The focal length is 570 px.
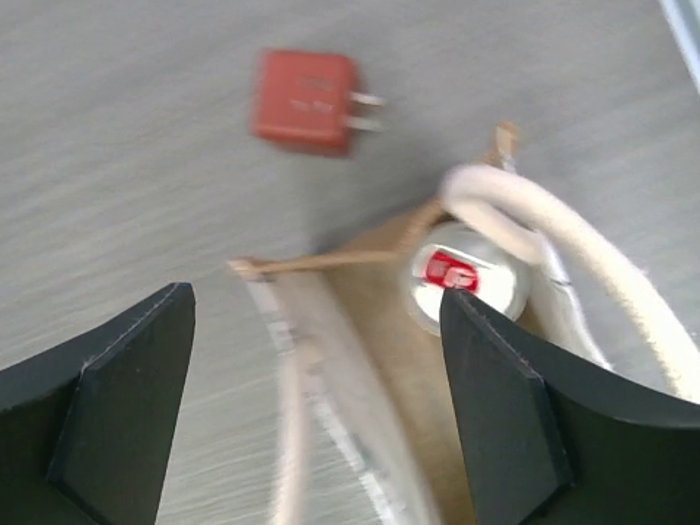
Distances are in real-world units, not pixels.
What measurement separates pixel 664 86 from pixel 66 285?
0.44 meters

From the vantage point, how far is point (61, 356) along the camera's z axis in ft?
0.30

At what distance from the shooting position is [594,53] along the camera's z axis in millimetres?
369

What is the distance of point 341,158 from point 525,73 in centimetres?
13.4

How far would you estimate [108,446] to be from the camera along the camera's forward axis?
92 millimetres

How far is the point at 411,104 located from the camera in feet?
1.27

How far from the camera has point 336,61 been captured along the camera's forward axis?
337 millimetres

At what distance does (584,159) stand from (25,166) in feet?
1.35

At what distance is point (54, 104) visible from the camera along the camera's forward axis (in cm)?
42.7

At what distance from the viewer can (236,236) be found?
406 millimetres

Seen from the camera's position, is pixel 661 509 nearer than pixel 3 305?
Yes

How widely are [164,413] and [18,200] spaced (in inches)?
15.31

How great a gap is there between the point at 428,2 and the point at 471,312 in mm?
325

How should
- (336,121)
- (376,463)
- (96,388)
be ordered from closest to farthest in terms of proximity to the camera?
(96,388) < (376,463) < (336,121)

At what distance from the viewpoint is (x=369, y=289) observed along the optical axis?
389 mm

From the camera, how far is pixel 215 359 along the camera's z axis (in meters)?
0.41

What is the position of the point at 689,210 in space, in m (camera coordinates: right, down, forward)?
(0.212, -0.033, 0.362)

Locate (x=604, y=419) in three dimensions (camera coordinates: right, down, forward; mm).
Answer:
(28, 17, 66)

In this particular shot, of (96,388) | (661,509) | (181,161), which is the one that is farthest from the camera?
(181,161)

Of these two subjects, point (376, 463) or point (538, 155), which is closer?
point (376, 463)

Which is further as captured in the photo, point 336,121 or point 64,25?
point 64,25

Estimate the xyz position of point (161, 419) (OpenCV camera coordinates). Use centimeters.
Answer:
(-4.0, 3.3, 12.2)

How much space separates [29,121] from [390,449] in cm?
36.7
